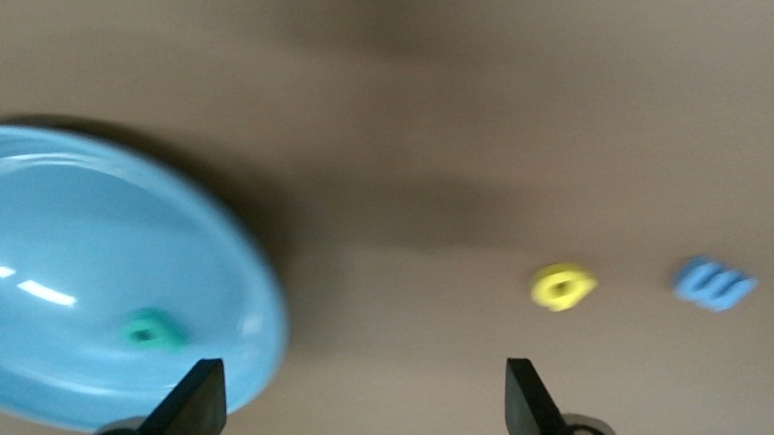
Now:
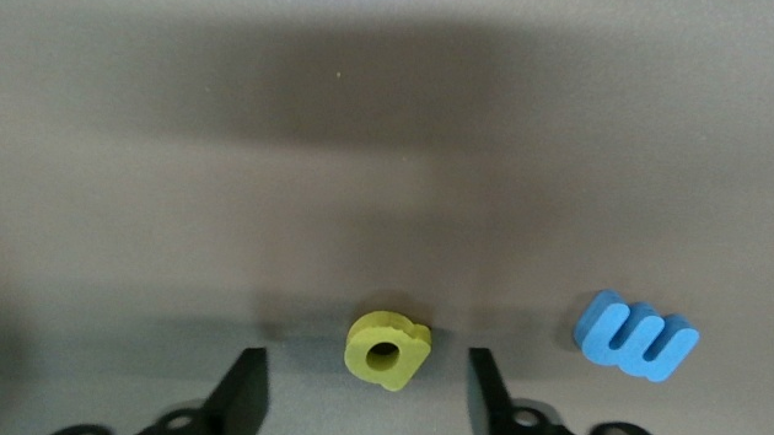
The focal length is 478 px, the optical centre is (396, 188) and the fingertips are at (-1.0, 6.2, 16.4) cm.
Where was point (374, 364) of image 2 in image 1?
[551, 294]
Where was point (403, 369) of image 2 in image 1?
[571, 297]
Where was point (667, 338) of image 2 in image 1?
[736, 284]
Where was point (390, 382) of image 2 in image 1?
[557, 306]
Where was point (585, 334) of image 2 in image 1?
[680, 281]
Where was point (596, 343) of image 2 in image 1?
[684, 287]
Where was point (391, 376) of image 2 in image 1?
[560, 302]
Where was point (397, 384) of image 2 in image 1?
[562, 307]
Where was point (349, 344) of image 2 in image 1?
[536, 284]
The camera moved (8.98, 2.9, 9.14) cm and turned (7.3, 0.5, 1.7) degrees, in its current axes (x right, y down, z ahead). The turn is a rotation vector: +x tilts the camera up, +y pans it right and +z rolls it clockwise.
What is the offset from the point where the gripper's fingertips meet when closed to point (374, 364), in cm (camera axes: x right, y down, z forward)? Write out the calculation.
In image 1: (551, 294)
Lens distortion: small
Corrected for the turn = (551, 294) rotated by (-7.3, -0.5, -1.7) degrees = (556, 355)
Parallax in x = 556 - 374 = 182 px
Pixels from centre = 556 - 396 = 160 px
Depth = (focal length · move right - pixels from centre · move ahead) / parallax = (478 · 8.98 - 160 · 9.14) / 182 = (4292.44 - 1462.4) / 182 = 2830.04 / 182 = 15.5 cm
Right of the camera = (x - centre x) · depth / focal length = (374 - 396) · 15.5 / 478 = -0.7 cm
Down from the camera = (y - centre y) · depth / focal length = (364 - 188) · 15.5 / 478 = 5.7 cm
Offset = (right, down, depth) - fingertips = (-0.7, 5.7, 15.5) - (-1.0, 6.2, 16.4) = (0.3, -0.5, -0.9) cm
Between the fingers? yes
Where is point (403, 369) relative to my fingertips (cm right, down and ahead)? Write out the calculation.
In image 1: (571, 297)
Lens distortion: small
Corrected for the turn = (571, 297) rotated by (-7.3, -0.5, -1.7) degrees = (577, 357)
Parallax in x = 577 - 403 = 174 px
Pixels from centre = 577 - 396 = 181 px
Depth = (focal length · move right - pixels from centre · move ahead) / parallax = (478 · 8.98 - 181 · 9.14) / 174 = (4292.44 - 1654.34) / 174 = 2638.1 / 174 = 15.2 cm
Right of the camera = (x - centre x) · depth / focal length = (403 - 396) · 15.2 / 478 = 0.2 cm
Down from the camera = (y - centre y) · depth / focal length = (369 - 188) · 15.2 / 478 = 5.8 cm
Offset = (right, down, depth) - fingertips = (0.2, 5.8, 15.2) - (-1.0, 6.2, 16.4) = (1.2, -0.4, -1.2) cm
Between the fingers? yes
